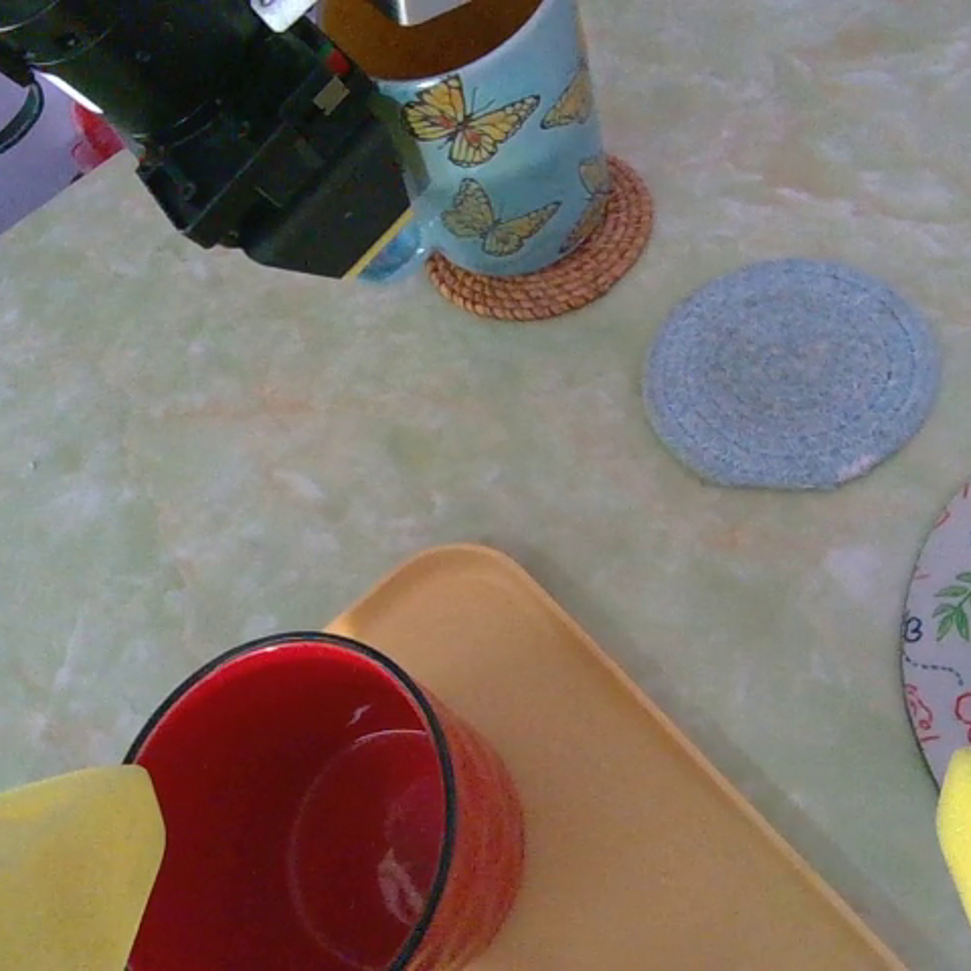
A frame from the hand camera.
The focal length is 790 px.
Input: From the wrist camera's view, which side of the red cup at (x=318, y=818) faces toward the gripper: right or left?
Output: right
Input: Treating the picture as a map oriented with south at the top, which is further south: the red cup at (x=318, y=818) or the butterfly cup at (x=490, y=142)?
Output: the butterfly cup
